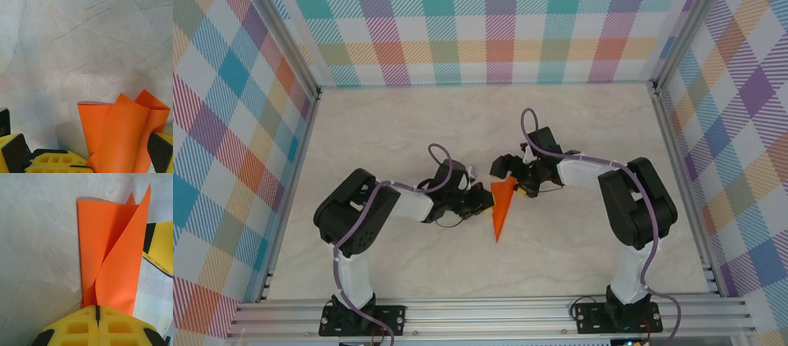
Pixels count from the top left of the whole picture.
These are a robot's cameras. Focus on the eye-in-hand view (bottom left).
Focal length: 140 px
For alignment with the paper located at (119, 259), is a rightward move of the end effector required? Yes
I want to point straight at the paper located at (119, 259). In my camera view, up or down? up
